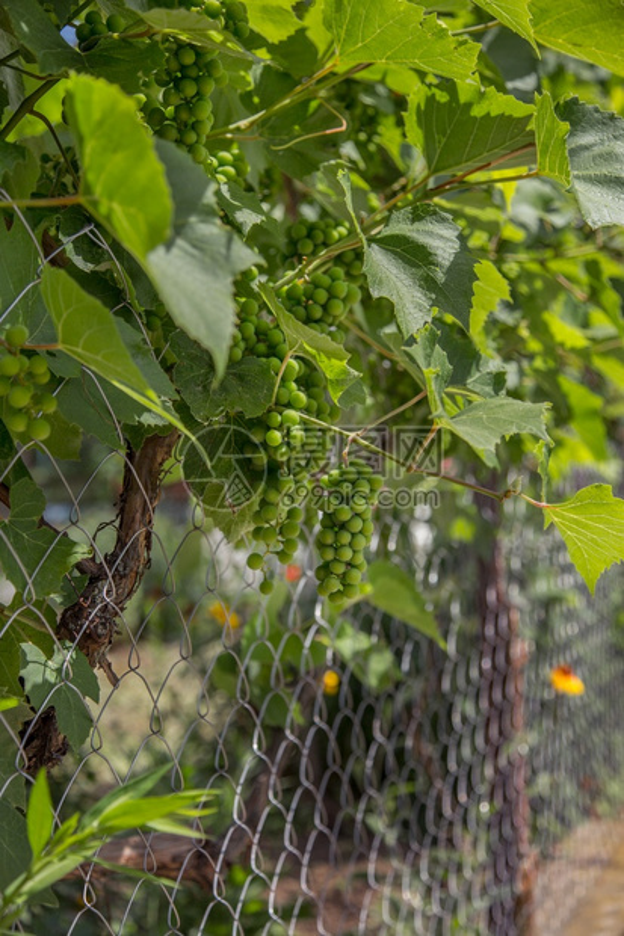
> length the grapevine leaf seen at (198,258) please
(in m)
~0.15m
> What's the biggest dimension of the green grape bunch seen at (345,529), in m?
~0.13m
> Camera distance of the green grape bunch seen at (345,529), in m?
~1.25m
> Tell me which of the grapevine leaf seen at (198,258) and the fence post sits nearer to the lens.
the grapevine leaf
